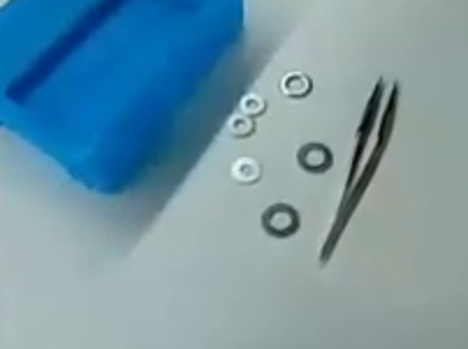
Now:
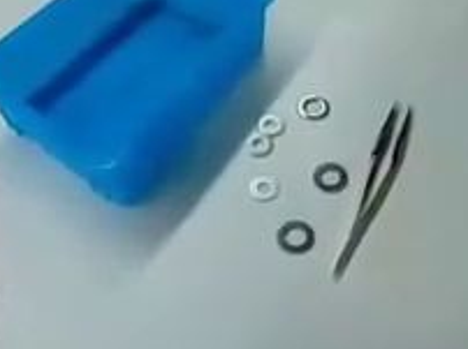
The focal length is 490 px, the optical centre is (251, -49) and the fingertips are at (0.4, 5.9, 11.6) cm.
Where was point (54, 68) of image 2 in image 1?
[32, 55]
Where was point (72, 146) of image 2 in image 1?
[52, 135]
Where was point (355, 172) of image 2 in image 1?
[340, 151]
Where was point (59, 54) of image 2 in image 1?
[36, 41]
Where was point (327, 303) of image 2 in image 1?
[315, 288]
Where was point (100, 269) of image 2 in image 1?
[85, 256]
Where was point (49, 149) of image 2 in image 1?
[29, 138]
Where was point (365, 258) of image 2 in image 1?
[352, 240]
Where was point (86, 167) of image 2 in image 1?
[67, 155]
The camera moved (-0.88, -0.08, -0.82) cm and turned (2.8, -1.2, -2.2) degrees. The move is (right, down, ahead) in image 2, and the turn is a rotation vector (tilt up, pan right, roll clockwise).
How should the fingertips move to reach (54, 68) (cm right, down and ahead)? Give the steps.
Same point in image 1: (32, 55)
Lens distortion: too large to triangulate
Depth by eye ~ 30.5 cm
Right of the camera ~ -13.3 cm
Down from the camera ~ 7.9 cm
From the fingertips = (right, down, depth) - fingertips = (-13.3, 7.9, 30.5) - (0.4, 5.9, 11.6) = (-13.7, 2.0, 18.9) cm
If I closed now, would that point be between the fingertips? no
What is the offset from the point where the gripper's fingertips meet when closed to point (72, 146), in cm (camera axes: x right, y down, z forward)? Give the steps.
Same point in image 1: (52, 135)
Lens distortion: too large to triangulate
Depth by eye ~ 20.9 cm
Right of the camera ~ -8.5 cm
Down from the camera ~ 9.3 cm
From the fingertips = (right, down, depth) - fingertips = (-8.5, 9.3, 20.9) - (0.4, 5.9, 11.6) = (-8.9, 3.4, 9.3) cm
If I closed now, would that point be between the fingertips? no
